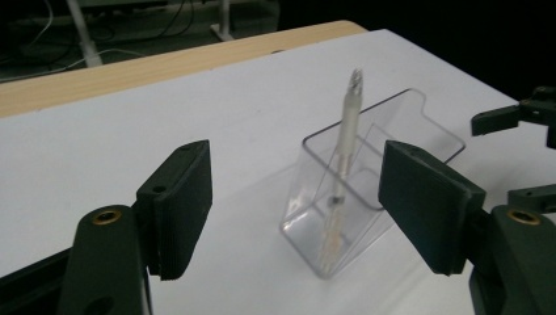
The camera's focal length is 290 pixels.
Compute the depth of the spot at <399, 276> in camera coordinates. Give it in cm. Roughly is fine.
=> Maybe 23 centimeters.
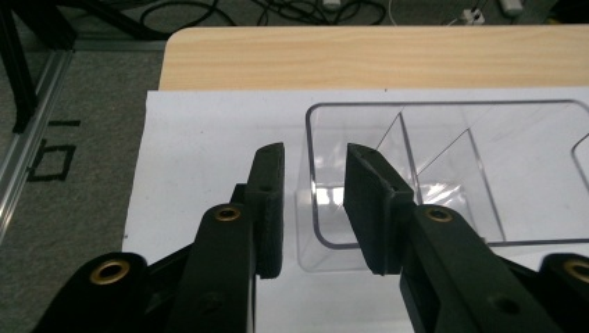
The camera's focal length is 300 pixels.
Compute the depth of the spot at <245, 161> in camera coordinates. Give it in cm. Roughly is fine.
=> Maybe 23 centimeters.
